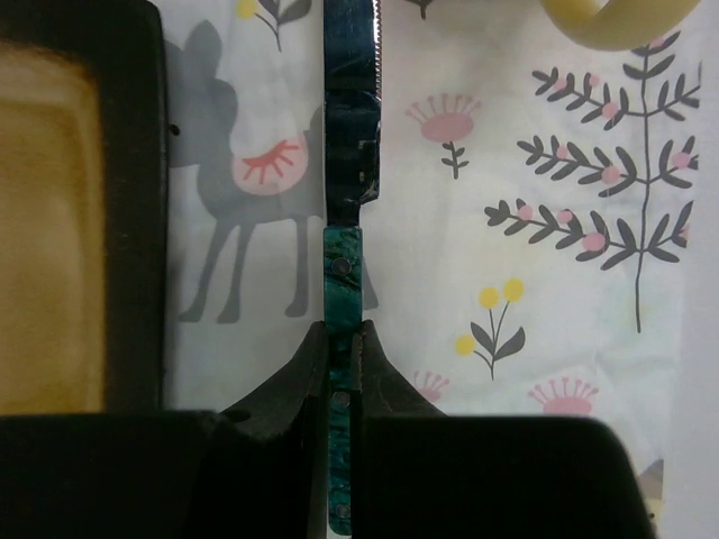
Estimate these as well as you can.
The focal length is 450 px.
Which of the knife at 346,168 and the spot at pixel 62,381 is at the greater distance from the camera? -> The spot at pixel 62,381.
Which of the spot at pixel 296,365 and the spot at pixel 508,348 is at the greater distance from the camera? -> The spot at pixel 508,348.
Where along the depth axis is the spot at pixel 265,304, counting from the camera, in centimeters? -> About 16.2 cm.
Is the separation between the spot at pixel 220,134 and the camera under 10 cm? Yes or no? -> No.
